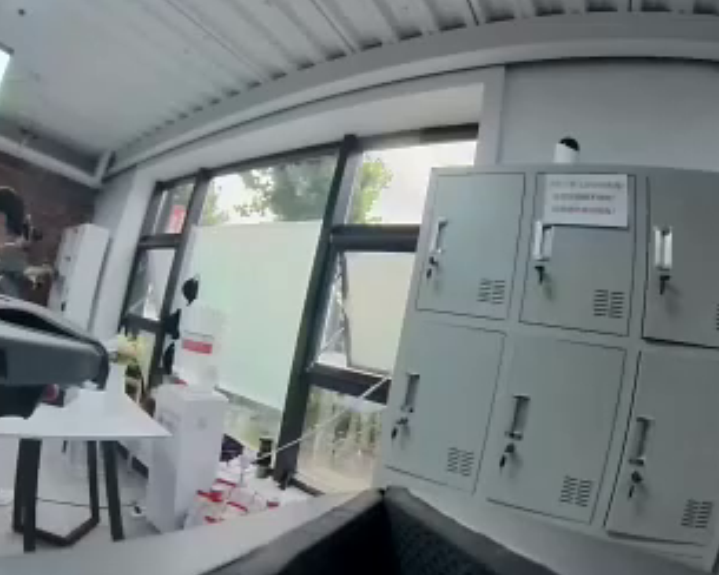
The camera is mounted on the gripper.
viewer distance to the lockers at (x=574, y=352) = 0.75m
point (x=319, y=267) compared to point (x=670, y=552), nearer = point (x=670, y=552)
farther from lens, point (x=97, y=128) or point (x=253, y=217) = point (x=97, y=128)
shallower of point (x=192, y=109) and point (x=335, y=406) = point (x=335, y=406)
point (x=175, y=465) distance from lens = 1.66m
